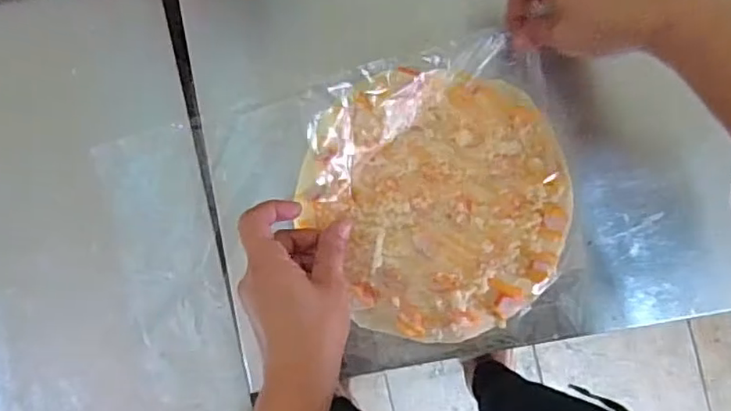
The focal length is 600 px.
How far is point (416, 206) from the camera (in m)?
0.435
